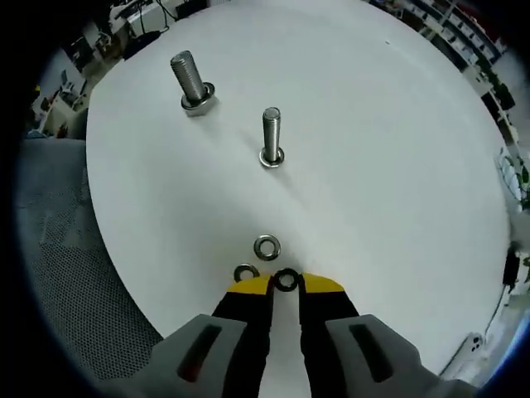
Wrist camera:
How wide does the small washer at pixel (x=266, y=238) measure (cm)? About 1.9 centimeters.
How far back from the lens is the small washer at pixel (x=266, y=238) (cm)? About 12.6 centimeters.
